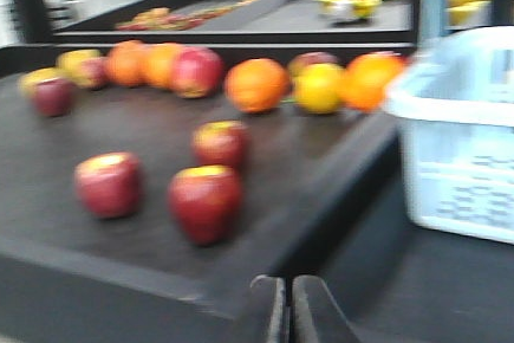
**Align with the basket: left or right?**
right

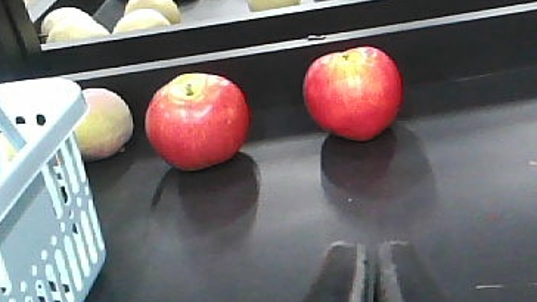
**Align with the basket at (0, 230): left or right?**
left

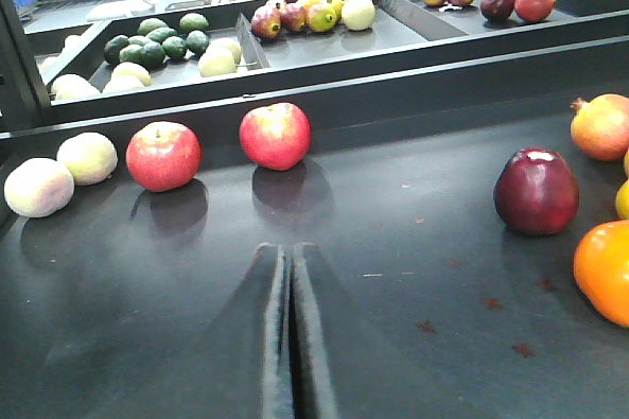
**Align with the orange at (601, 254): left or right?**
right

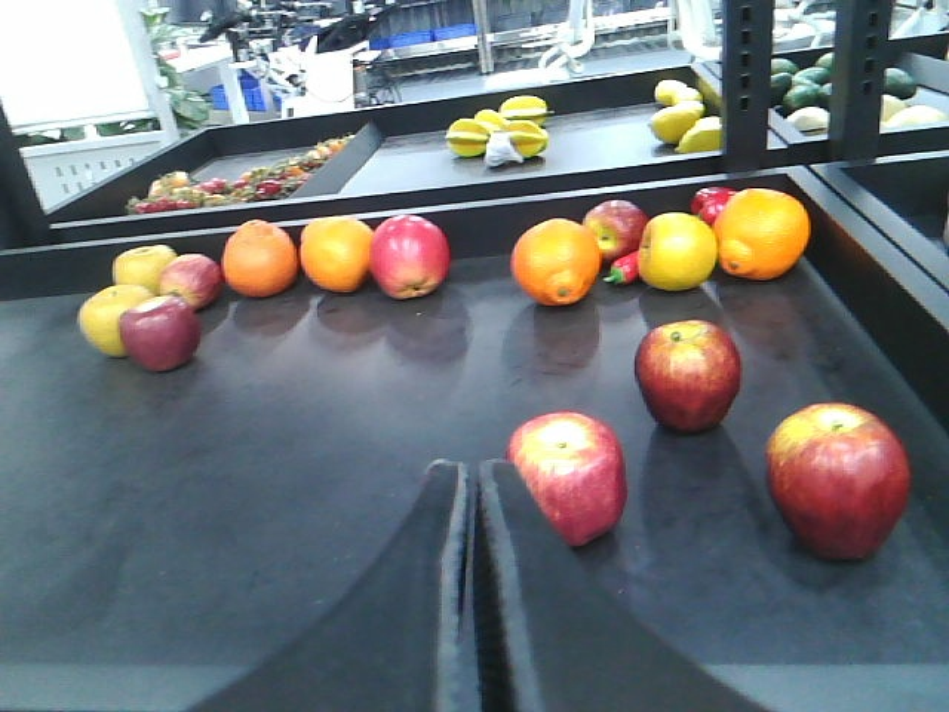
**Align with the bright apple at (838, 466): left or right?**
right

